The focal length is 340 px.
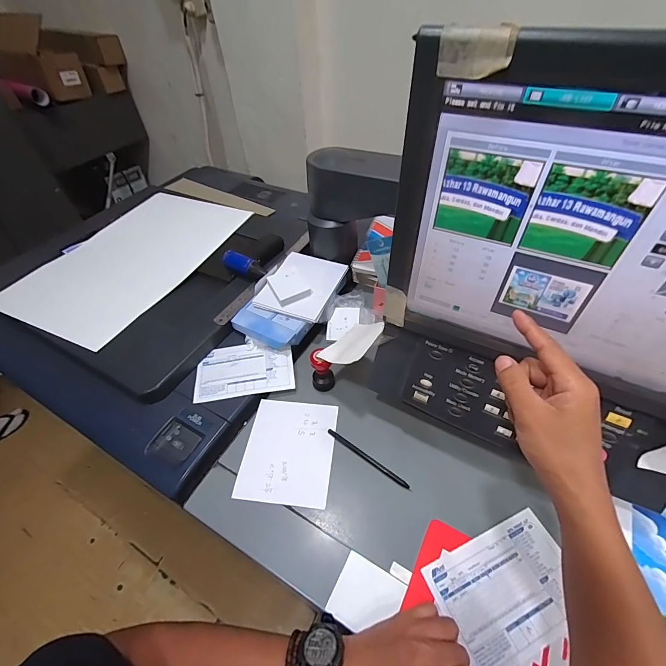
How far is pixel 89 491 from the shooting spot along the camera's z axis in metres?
1.493

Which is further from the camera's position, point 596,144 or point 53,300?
point 53,300

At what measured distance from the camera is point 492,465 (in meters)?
0.472

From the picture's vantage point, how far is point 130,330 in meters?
0.607

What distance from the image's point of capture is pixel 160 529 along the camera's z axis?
1.338m

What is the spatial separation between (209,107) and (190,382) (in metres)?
1.479

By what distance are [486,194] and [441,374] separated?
22.2 centimetres

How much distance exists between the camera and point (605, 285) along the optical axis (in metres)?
0.289

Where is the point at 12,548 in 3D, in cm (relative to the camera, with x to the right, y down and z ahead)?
(-127.5, 86.0, 134.4)

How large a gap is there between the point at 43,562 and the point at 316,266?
163.2 centimetres

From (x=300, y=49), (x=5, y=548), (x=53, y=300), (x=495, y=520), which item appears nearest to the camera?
(x=495, y=520)

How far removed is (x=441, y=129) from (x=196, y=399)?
0.485m

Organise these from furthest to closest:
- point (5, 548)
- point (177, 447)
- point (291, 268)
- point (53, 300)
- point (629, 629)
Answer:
point (5, 548) > point (53, 300) > point (291, 268) > point (177, 447) > point (629, 629)

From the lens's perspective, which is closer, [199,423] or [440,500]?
[440,500]

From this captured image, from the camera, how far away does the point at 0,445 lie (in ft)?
5.484

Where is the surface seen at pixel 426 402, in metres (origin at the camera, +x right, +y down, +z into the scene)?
(0.123, 0.091, 0.444)

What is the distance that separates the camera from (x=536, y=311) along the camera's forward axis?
332mm

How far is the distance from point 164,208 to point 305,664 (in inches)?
42.20

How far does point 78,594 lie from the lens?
122.2 centimetres

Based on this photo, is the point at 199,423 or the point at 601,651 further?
the point at 199,423

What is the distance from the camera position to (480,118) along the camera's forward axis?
25.7 cm

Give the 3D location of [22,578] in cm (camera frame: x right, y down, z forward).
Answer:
(-116.9, 92.6, 127.0)

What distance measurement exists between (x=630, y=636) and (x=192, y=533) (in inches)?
57.05
